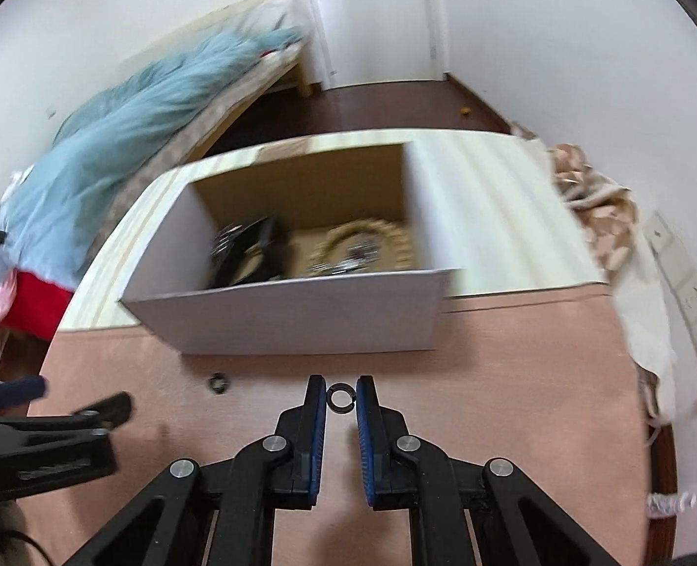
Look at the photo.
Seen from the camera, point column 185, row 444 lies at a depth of 151 mm.
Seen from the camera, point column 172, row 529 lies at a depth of 37 mm.
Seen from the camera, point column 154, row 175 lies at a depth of 504 mm.
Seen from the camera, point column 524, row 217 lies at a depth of 230 mm.
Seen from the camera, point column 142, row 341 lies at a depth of 206 mm.
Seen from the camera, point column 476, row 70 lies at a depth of 1316 mm.
